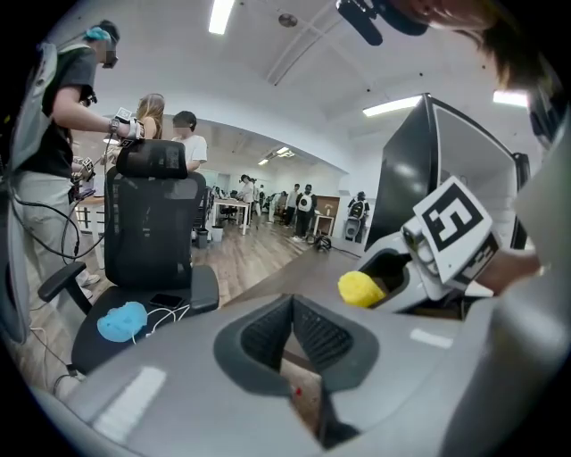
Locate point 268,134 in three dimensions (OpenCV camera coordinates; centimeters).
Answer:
(-40.1, -181.7, 229.1)

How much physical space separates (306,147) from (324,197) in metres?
1.778

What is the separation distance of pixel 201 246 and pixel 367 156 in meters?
4.436

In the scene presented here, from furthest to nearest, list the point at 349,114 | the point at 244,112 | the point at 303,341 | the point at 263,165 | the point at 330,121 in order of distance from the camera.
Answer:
the point at 263,165 > the point at 330,121 > the point at 349,114 > the point at 244,112 > the point at 303,341

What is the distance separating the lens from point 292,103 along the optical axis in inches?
91.21

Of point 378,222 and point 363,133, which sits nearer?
point 378,222

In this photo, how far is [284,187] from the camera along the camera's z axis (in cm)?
509.3

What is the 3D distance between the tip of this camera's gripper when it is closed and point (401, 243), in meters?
0.158

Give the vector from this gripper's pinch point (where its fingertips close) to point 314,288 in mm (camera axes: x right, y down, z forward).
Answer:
(47, 77, 163)

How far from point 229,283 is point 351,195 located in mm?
3636

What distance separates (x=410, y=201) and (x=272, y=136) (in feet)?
9.144

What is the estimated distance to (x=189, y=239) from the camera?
534mm

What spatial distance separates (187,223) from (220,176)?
4551 mm

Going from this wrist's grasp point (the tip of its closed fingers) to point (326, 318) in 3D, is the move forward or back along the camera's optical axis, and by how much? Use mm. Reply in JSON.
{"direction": "back", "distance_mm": 45}

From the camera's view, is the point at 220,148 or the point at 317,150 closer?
the point at 317,150

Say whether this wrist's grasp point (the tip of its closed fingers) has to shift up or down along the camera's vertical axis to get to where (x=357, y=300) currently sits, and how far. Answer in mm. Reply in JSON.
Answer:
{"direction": "down", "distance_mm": 38}

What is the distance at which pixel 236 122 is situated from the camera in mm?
1964

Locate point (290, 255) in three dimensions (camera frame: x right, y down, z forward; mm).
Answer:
(28, 491, 2358)

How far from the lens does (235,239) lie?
8.606 ft

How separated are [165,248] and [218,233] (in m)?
2.036

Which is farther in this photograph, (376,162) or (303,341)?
(376,162)

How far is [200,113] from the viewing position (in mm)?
1619

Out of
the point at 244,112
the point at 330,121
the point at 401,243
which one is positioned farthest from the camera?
the point at 330,121

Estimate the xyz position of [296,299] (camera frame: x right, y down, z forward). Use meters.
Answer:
(0.006, 0.057, 0.100)

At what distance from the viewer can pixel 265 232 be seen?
3.577 m

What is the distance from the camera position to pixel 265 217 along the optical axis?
4.874m

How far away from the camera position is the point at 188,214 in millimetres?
526
